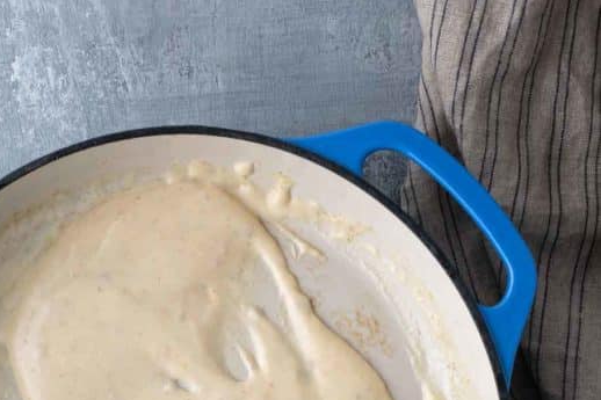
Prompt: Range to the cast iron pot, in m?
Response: I'd say 0.856m.

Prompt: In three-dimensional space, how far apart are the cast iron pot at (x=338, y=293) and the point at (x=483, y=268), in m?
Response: They're about 0.071m apart.

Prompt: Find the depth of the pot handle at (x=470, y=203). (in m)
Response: Around 0.779m.

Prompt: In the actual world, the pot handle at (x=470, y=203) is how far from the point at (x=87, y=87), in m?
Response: It comes to 0.200m.

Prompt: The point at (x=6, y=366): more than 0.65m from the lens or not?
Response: Yep

